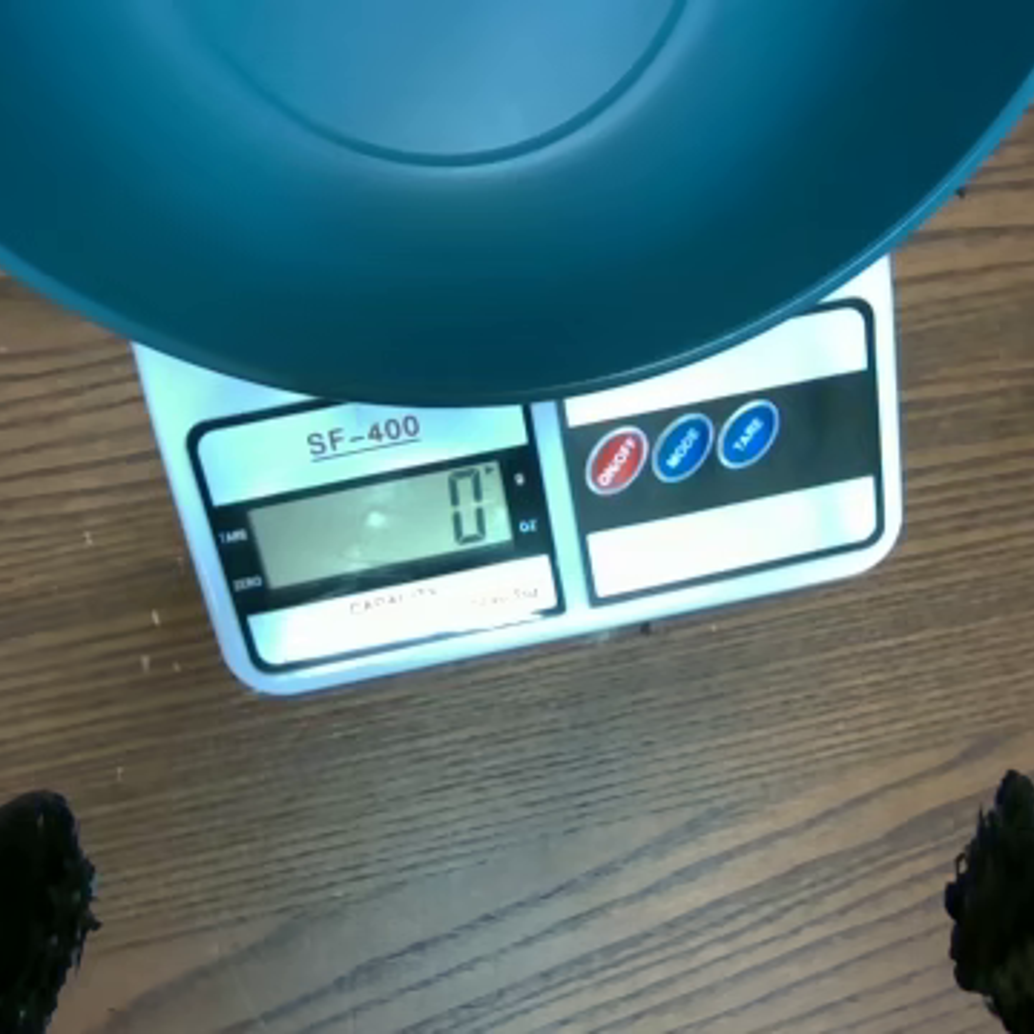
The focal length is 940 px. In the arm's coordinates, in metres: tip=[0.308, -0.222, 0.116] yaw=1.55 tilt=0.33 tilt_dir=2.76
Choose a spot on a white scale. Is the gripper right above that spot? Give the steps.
White scale: at (541, 492)
Spot straight below the gripper: (479, 601)
Error right in the picture ≈ 0.013 m
Error up in the picture ≈ 0.023 m
Picture right, in the arm's axes = (cos(yaw), sin(yaw)) = (cos(1.55), sin(1.55)) = (0.021, 1.000)
Picture up, in the arm's axes = (-sin(yaw), cos(yaw)) = (-1.000, 0.021)
Move = error right × picture right + error up × picture up = 0.013 × (0.021, 1.000) + 0.023 × (-1.000, 0.021) = (-0.023, 0.013) m
Target = tip + move = (0.308, -0.222) + (-0.023, 0.013) = (0.285, -0.209) m
Distance to move = √((-0.023)² + 0.013²) = 0.026 m
Lined up (within 0.02 m)? 0.026 ≥ 0.02, so no
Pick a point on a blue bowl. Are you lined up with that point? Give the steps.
Blue bowl: at (397, 173)
Spot straight below the gripper: (479, 601)
Error right in the picture ≈ -0.016 m
Error up in the picture ≈ 0.085 m
Picture right, in the arm's axes = (cos(yaw), sin(yaw)) = (cos(1.55), sin(1.55)) = (0.021, 1.000)
Picture up, in the arm's axes = (-sin(yaw), cos(yaw)) = (-1.000, 0.021)
Move = error right × picture right + error up × picture up = -0.016 × (0.021, 1.000) + 0.085 × (-1.000, 0.021) = (-0.085, -0.014) m
Target = tip + move = (0.308, -0.222) + (-0.085, -0.014) = (0.223, -0.236) m
Distance to move = √((-0.085)² + (-0.014)²) = 0.086 m
Lined up (within 0.02 m)? 0.086 ≥ 0.02, so no
